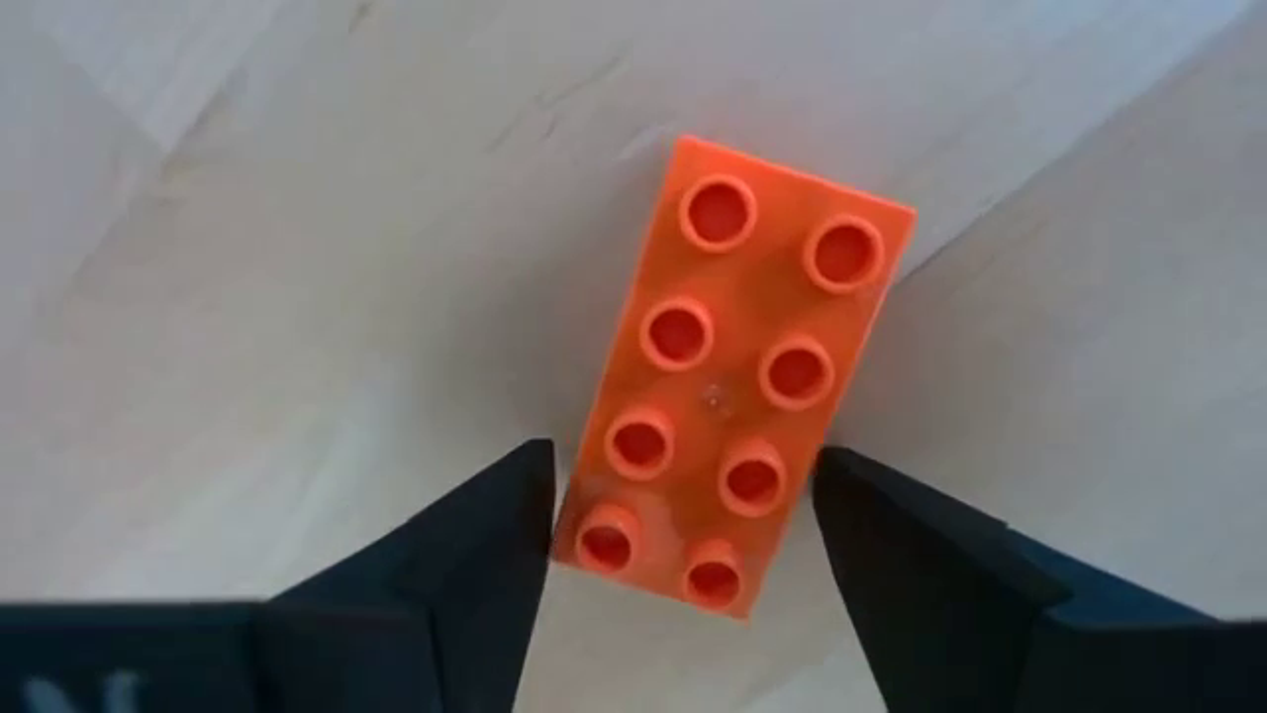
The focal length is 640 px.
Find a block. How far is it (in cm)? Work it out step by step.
Location: (773, 250)
Endpoints: (614, 346), (831, 416)
Apparent size = √((831 − 614)² + (416 − 346)²) = 228 px
Actual size ≈ 2.8 cm
Depth = focal length × actual size / apparent size = 640 × 2.8 / 228 = 7.9 cm
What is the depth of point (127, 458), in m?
0.108
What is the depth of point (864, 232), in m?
0.071
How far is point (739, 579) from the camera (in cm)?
8.3
